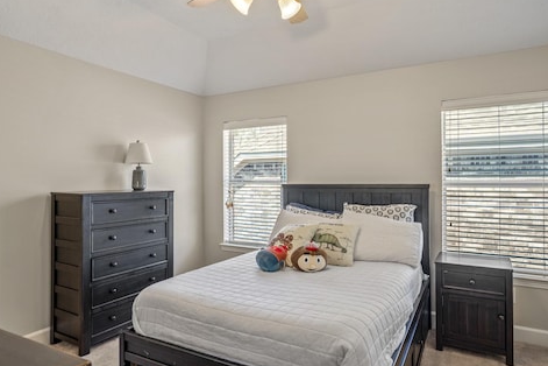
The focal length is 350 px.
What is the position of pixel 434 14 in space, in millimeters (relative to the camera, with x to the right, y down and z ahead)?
(1326, -1386, 2833)

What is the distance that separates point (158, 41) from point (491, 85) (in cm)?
312

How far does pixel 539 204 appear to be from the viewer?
9.24 feet

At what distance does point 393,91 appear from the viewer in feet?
11.1

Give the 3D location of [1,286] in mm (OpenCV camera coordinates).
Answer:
(-2044, 774, 2771)

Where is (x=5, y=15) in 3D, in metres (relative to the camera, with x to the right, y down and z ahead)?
(-1.94, -1.21, 2.63)

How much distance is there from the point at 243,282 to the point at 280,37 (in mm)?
2452

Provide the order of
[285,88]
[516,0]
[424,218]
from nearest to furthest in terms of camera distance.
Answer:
[516,0], [424,218], [285,88]

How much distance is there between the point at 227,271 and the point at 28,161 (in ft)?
6.09

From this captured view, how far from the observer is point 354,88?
3601 mm

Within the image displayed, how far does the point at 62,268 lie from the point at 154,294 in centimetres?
137

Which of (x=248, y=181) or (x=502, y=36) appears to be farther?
(x=248, y=181)

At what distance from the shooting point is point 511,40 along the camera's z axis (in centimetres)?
281

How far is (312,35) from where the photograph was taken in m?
3.38

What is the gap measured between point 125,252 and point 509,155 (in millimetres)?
3417

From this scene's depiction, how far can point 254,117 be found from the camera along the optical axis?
14.0 ft

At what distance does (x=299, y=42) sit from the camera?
349cm

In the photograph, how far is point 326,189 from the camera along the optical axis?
3.65 m

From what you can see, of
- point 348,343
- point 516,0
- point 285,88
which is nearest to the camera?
point 348,343

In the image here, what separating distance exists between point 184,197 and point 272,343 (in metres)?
3.01

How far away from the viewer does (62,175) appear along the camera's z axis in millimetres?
3146

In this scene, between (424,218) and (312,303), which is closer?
(312,303)

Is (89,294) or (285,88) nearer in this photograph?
(89,294)
